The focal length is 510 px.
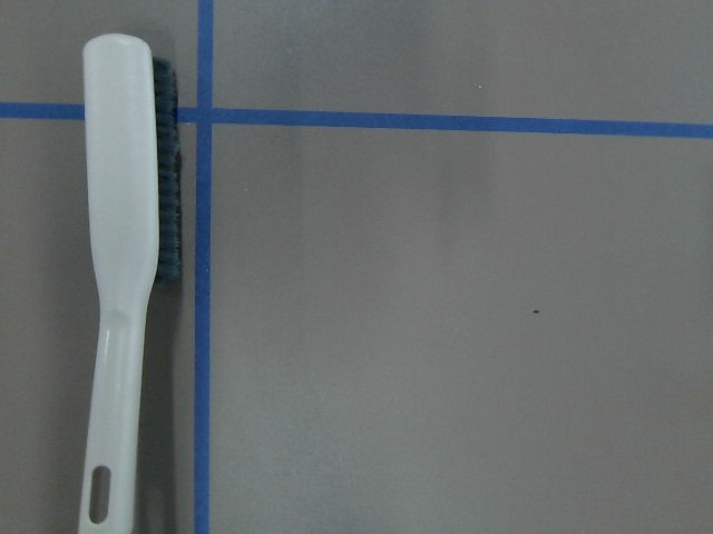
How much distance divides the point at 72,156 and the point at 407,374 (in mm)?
267

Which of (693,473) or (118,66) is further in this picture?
(693,473)

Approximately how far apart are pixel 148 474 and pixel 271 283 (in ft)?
0.50

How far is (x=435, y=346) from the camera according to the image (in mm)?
357

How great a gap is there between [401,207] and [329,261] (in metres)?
0.06

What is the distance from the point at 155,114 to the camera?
0.31 m

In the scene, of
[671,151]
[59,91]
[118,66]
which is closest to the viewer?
[118,66]

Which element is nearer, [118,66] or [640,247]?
[118,66]

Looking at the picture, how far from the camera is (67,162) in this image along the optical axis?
1.110 ft

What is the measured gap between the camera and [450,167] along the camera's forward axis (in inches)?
13.93

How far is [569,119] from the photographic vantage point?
0.36m

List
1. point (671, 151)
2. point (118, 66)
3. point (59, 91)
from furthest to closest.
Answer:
1. point (671, 151)
2. point (59, 91)
3. point (118, 66)

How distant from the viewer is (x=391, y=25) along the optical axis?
1.141 ft

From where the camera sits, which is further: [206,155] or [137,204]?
[206,155]

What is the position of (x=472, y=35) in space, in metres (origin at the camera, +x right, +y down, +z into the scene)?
(0.079, -0.158, 0.352)

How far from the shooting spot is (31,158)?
1.103ft

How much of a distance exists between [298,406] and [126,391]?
0.11m

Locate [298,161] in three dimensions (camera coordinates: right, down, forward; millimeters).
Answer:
(-40, -70, 346)

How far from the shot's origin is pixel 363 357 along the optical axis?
354 mm

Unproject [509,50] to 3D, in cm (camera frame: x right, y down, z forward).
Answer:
(10.4, -14.8, 35.4)

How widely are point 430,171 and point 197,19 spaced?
0.18 m

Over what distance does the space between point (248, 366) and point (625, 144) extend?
11.98 inches

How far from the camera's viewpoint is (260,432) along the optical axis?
1.148 feet
